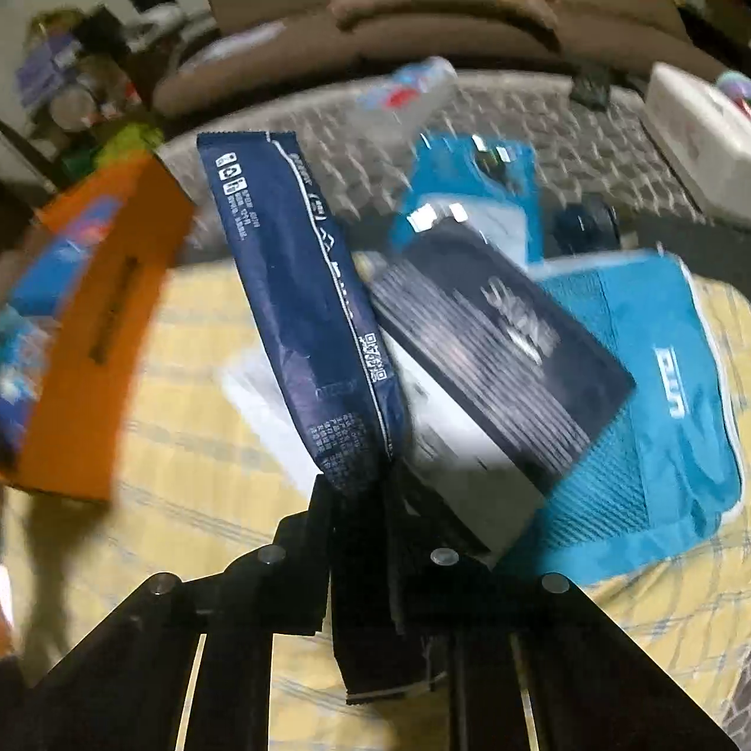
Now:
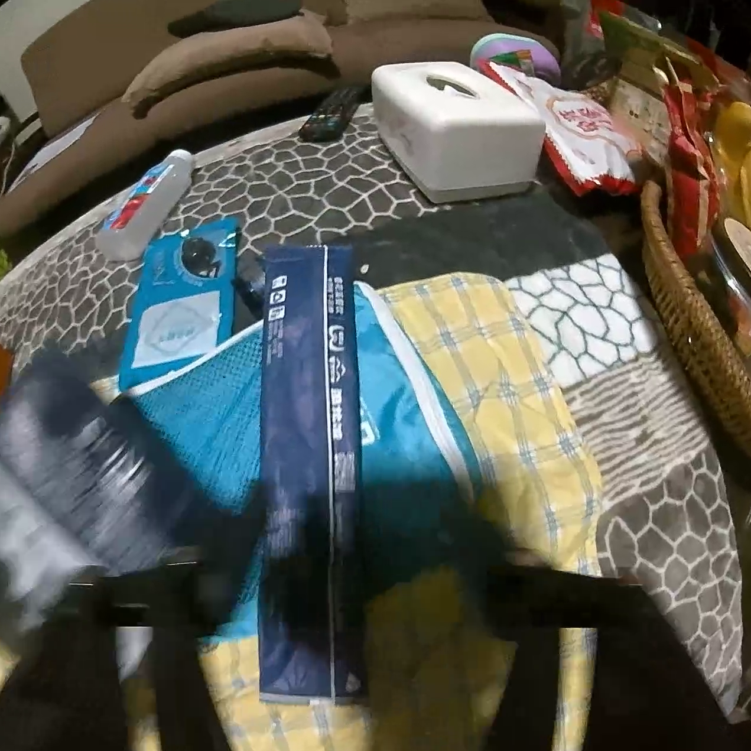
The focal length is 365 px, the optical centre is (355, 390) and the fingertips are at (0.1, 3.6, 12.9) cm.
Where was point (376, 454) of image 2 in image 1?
[688, 426]
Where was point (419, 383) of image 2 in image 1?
[721, 376]
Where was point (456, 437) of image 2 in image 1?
[736, 434]
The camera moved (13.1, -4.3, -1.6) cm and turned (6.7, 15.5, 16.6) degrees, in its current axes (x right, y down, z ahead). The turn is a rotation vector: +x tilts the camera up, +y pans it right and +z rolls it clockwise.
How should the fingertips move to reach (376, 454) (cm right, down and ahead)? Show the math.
Same point in image 1: (688, 426)
Lens distortion: too large to triangulate
Depth ~ 19.8 cm
Right of the camera = (x - centre x) * depth / focal length = (376 - 355) * 19.8 / 365 = 1.1 cm
Down from the camera = (y - centre y) * depth / focal length = (454 - 390) * 19.8 / 365 = 3.5 cm
From the fingertips = (right, down, depth) - fingertips = (1.1, 3.5, 19.8) - (0.1, 3.6, 12.9) = (1.0, -0.1, 6.9) cm
Is that point where the fingertips would close? no
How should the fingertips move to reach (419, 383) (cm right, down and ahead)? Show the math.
Same point in image 1: (721, 376)
Lens distortion: too large to triangulate
Depth ~ 20.5 cm
Right of the camera = (x - centre x) * depth / focal length = (419 - 355) * 20.5 / 365 = 3.6 cm
Down from the camera = (y - centre y) * depth / focal length = (383 - 390) * 20.5 / 365 = -0.4 cm
From the fingertips = (right, down, depth) - fingertips = (3.6, -0.4, 20.5) - (0.1, 3.6, 12.9) = (3.5, -4.0, 7.6) cm
Is that point where the fingertips would close? no
